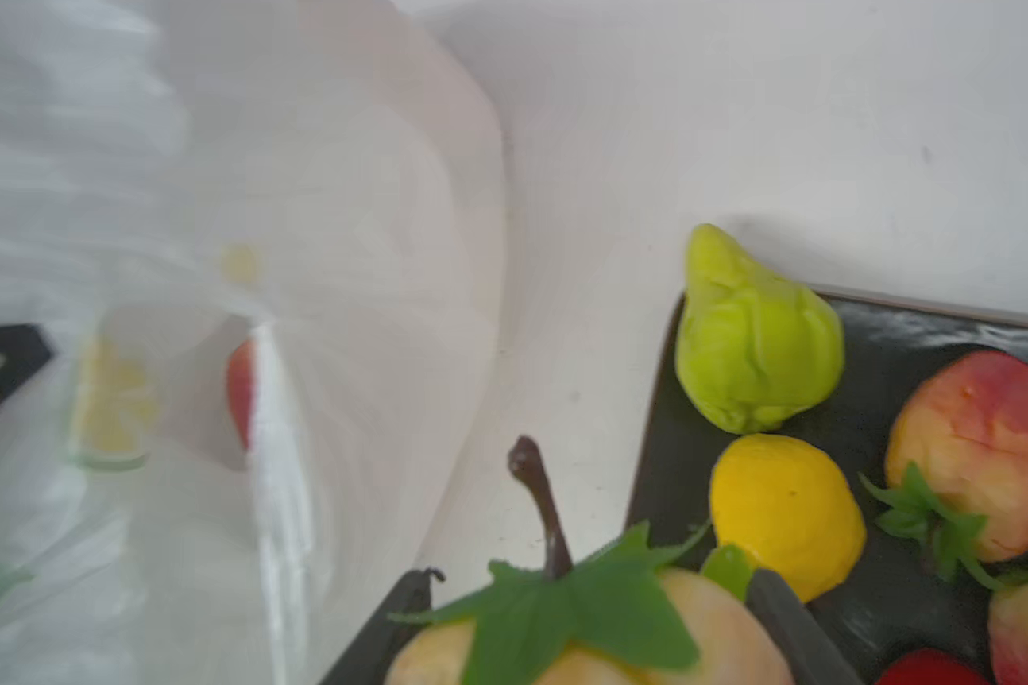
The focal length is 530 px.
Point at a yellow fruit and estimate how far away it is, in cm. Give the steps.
Pixel: (782, 500)
Edges: (753, 560), (826, 455)
Apparent size = √((826 − 753)² + (560 − 455)²) = 128 px
Real size ≈ 4.4 cm
Distance = focal length × real size ÷ apparent size = 530 × 4.4 ÷ 128 = 18.2 cm
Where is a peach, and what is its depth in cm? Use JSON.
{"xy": [983, 427], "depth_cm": 18.1}
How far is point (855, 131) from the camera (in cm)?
28.4
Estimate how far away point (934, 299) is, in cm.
24.3
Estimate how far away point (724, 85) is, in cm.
32.3
